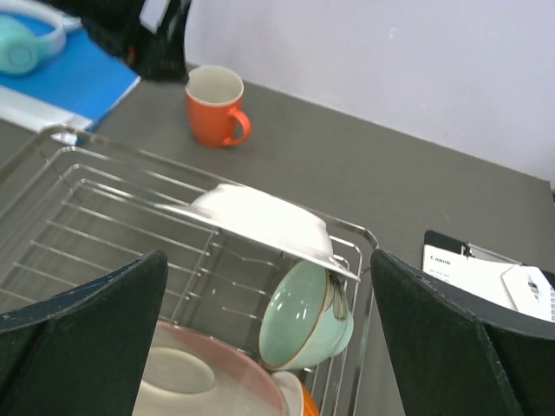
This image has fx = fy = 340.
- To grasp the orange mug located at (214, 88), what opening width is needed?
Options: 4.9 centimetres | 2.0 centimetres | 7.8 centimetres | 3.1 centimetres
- 7.8 centimetres
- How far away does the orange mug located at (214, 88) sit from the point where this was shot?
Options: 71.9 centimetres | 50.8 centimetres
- 50.8 centimetres
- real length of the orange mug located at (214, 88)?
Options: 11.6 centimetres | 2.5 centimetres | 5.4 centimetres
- 11.6 centimetres
